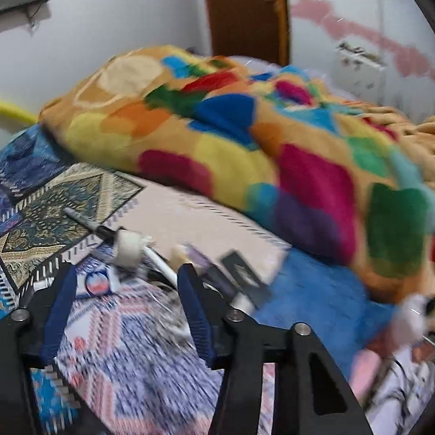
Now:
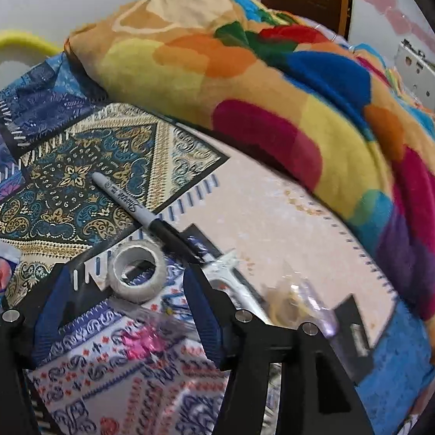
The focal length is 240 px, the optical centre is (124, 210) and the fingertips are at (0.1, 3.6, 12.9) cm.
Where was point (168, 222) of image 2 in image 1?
[107, 227]
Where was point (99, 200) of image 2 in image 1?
[69, 222]
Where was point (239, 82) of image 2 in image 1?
[153, 137]
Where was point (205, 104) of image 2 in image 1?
[133, 156]
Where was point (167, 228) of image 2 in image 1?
[107, 230]
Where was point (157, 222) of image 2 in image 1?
[100, 227]
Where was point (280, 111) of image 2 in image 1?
[179, 150]
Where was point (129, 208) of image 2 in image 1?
[85, 223]
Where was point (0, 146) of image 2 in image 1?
[2, 197]
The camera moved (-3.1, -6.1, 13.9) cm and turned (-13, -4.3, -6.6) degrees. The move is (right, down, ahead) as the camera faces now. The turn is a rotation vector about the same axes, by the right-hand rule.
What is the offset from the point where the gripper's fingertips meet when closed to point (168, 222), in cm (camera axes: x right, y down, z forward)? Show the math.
Same point in image 1: (107, 227)
Lens distortion: small
Corrected for the turn = (107, 227) rotated by (13, 4.3, 6.6) degrees = (126, 171)
Parallax in y = 171 - 222 = -51 px
Pixels from centre = 171 - 210 = -39 px
Depth = (focal length · move down - pixels from centre · move ahead) / parallax = (240 · (-6.1) - (-39) · 13.9) / (-51) = (-1464 - (-542.1)) / (-51) = -921.9 / (-51) = 18.1 cm
Right of the camera = (x - centre x) · depth / focal length = (168 - 124) · 18.1 / 240 = 3.3 cm
Down from the camera = (y - centre y) · depth / focal length = (222 - 210) · 18.1 / 240 = 0.9 cm
Offset = (right, down, depth) - fingertips = (3.3, 0.9, 18.1) - (0.1, 3.6, 12.9) = (3.2, -2.7, 5.2) cm
Between the fingers? no
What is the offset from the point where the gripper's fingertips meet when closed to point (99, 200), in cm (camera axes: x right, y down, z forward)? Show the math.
Same point in image 1: (69, 222)
Lens distortion: small
Corrected for the turn = (69, 222) rotated by (13, 4.3, 6.6) degrees = (89, 162)
Parallax in y = 162 - 200 = -38 px
Pixels from centre = 162 - 210 = -48 px
Depth = (focal length · move down - pixels from centre · move ahead) / parallax = (240 · (-6.1) - (-48) · 13.9) / (-38) = (-1464 - (-667.2)) / (-38) = -796.8 / (-38) = 21.0 cm
Right of the camera = (x - centre x) · depth / focal length = (99 - 124) · 21.0 / 240 = -2.2 cm
Down from the camera = (y - centre y) · depth / focal length = (200 - 210) · 21.0 / 240 = -0.9 cm
Offset = (right, down, depth) - fingertips = (-2.2, -0.9, 21.0) - (0.1, 3.6, 12.9) = (-2.3, -4.5, 8.1) cm
Between the fingers? no
